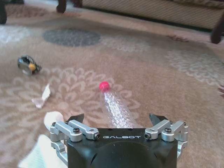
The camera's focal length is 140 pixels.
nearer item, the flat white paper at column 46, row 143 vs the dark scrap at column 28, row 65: the flat white paper
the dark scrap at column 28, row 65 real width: 7.4 centimeters
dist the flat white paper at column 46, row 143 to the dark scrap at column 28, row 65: 29.7 centimeters
